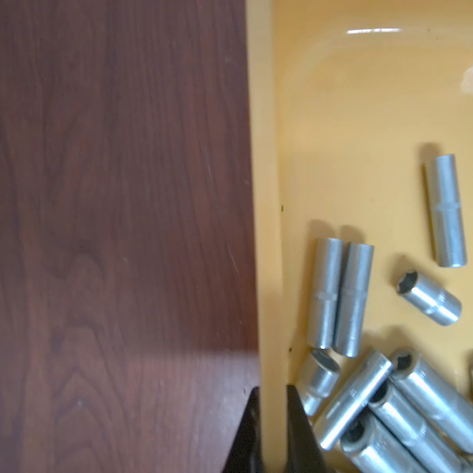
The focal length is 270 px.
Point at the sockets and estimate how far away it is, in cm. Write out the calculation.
Pixel: (431, 393)
Edges: (429, 419), (456, 391)
Apparent size = sqrt((456 - 429)^2 + (419 - 391)^2) = 39 px
Physical size: about 1.7 cm
Distance from the camera = focal length * physical size / apparent size = 270 * 1.7 / 39 = 11.8 cm
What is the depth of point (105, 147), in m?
0.129
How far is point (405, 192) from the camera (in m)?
0.128
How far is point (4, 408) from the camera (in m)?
0.133
